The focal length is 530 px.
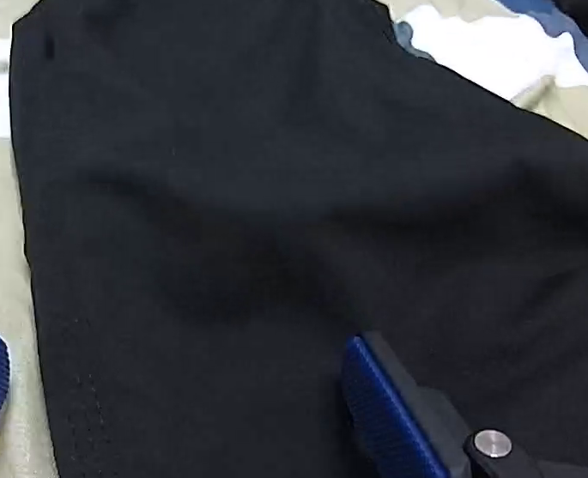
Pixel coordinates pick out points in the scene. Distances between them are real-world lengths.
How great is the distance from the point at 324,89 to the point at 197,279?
0.127m

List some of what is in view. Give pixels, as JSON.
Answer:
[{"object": "black garment", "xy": [254, 164]}]

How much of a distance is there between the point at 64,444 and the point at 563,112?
34.3 cm

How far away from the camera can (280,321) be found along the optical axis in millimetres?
139

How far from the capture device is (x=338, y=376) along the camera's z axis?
0.131 metres

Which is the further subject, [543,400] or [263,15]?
[263,15]

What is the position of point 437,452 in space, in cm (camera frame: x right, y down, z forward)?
(2.5, 3.5, 8.1)

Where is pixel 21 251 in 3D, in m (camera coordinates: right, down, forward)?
(-0.087, 0.005, 0.155)

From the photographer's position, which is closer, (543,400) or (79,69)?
(543,400)

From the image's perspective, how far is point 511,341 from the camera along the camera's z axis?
0.487ft

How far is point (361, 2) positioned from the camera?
33.6cm

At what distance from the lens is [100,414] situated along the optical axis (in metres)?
0.109

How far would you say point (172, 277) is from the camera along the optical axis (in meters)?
0.138

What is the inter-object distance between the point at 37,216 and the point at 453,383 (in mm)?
130

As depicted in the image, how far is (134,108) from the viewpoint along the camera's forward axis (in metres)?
0.198

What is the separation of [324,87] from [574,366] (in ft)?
0.518

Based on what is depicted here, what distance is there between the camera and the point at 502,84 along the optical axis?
1.061ft

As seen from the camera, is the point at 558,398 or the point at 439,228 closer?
the point at 558,398
